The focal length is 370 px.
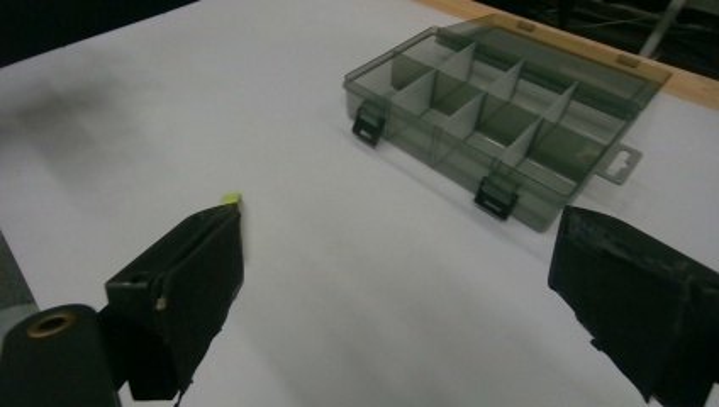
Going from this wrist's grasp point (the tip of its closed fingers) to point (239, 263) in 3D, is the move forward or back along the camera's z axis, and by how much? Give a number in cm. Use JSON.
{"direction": "back", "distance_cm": 2.4}

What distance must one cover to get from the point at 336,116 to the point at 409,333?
8.16 inches

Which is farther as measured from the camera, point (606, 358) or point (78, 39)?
point (78, 39)

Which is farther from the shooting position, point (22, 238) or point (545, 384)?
point (22, 238)

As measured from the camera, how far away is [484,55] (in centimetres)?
34.0

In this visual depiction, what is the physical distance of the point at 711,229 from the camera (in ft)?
0.836

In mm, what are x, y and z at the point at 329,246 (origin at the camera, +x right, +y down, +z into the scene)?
(-20, 30, 252)

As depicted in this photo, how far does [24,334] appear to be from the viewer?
0.056 meters

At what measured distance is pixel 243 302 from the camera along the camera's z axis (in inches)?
8.96

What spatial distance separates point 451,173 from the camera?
0.282m

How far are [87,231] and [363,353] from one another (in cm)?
21.6

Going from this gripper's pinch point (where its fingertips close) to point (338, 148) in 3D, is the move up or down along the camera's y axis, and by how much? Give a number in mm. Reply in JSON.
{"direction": "up", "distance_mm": 53}

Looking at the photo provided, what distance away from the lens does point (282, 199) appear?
0.279 meters

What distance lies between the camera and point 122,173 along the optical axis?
300mm

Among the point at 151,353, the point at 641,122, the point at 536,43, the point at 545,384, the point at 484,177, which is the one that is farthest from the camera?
the point at 536,43

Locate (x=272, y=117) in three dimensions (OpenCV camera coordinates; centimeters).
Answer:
(-8.0, -7.9, 34.1)

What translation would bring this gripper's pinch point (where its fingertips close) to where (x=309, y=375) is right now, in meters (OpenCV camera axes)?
(-0.036, 0.088, 0.088)

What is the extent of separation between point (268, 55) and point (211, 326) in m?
0.394

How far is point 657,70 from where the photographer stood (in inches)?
14.64

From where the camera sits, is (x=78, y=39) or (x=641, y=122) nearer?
(x=641, y=122)

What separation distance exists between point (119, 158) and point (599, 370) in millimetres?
375

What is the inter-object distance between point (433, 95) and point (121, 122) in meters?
0.291

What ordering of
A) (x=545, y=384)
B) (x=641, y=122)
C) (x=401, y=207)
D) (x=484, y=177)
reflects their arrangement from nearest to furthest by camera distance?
(x=545, y=384) < (x=484, y=177) < (x=401, y=207) < (x=641, y=122)

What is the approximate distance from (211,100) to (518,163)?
0.289 metres

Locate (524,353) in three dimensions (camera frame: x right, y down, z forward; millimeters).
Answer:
(92, 84, 204)

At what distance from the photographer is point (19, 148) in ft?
1.056

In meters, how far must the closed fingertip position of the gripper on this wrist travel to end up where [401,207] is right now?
0.161
